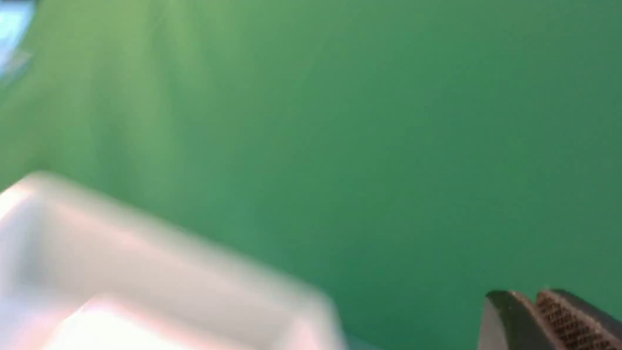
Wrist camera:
1. What is the distance between the white tub at [119, 251] and point [460, 200], measured point to point?
1. 37.3 inches
2. 17.1 inches
2
2. please estimate depth for point [467, 88]
1. 17.9 inches
2. 36.3 inches
3. 25.5 inches
3
3. The white tub at [119, 251]: more than 40 inches from the lens or not?
1. No
2. Yes
1
4. How far is point [275, 316] from me, looking through this camera?
1. 78.8 inches
2. 46.6 inches
3. 27.5 inches
4. 133.5 inches
3
5. what depth is point [460, 200] at
1. 246.4 inches
2. 27.1 inches
3. 118.1 inches
4. 56.6 inches
2
6. What is the distance between the camera and point [33, 313]?
1. 23.1 inches
2. 45.7 inches
1
